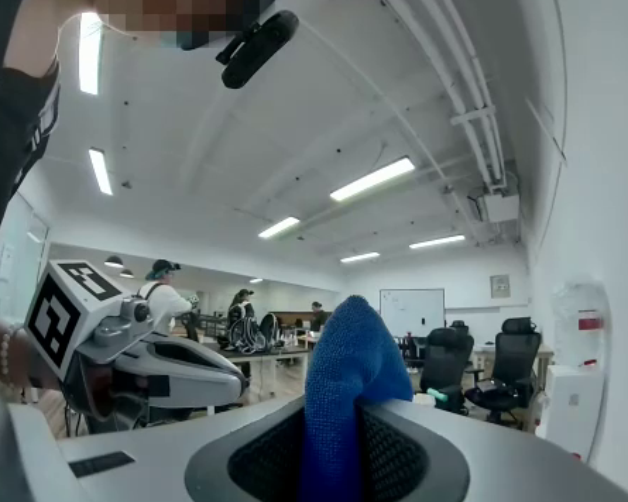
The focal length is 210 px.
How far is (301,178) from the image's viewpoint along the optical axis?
400.6 centimetres

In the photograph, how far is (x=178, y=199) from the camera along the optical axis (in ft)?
15.845

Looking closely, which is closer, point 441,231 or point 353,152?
point 353,152

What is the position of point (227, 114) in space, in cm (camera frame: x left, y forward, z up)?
(122.3, 278.1, 193.5)

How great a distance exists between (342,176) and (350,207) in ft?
2.772

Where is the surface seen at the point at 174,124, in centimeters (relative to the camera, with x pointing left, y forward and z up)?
(214.9, 287.9, 198.7)

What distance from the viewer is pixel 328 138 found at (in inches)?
120.87

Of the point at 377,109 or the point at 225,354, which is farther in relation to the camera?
the point at 377,109

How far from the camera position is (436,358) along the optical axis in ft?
5.226

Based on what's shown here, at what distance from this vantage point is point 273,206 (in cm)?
503.7

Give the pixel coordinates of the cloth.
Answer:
(330,419)

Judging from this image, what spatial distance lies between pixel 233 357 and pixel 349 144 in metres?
3.146

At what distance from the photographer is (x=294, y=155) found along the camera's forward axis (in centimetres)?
348.6

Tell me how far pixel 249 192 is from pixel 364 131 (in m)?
2.767

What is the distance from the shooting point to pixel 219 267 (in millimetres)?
5312

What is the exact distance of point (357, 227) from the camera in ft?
17.545

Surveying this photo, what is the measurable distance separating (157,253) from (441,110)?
5.814 meters

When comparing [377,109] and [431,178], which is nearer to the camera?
[377,109]
